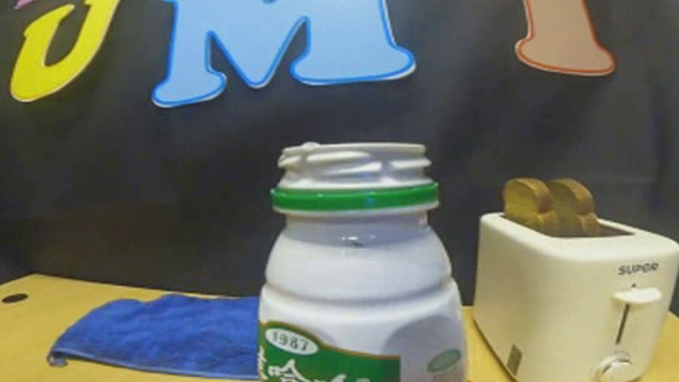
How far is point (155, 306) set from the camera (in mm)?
381

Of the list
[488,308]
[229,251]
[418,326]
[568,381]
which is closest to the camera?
[418,326]

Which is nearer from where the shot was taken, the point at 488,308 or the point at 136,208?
the point at 488,308

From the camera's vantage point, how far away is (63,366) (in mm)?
253

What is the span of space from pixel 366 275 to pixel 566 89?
443 mm

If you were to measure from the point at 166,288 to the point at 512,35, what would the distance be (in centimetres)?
62.4

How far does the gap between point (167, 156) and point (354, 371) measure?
1.547ft

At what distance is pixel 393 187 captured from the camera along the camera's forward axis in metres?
0.09

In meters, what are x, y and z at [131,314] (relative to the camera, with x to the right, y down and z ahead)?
(-0.243, 0.149, 0.362)

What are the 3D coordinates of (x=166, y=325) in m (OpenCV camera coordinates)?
(-0.183, 0.151, 0.339)

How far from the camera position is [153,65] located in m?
0.45

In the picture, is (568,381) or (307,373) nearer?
(307,373)

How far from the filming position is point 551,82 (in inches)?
15.13

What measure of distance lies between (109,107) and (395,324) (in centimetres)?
57.0

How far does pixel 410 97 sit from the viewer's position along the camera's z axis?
416 mm

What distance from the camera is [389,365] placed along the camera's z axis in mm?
78

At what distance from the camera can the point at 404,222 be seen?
0.09 meters

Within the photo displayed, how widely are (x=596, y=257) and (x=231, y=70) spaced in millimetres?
446

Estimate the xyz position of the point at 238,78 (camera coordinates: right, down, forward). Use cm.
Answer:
(-12.4, -16.6, 44.0)

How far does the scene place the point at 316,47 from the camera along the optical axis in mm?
421

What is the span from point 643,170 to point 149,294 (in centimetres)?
73.7

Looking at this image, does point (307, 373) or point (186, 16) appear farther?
point (186, 16)

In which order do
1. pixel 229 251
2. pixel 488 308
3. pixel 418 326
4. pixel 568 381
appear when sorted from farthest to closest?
pixel 229 251 → pixel 488 308 → pixel 568 381 → pixel 418 326
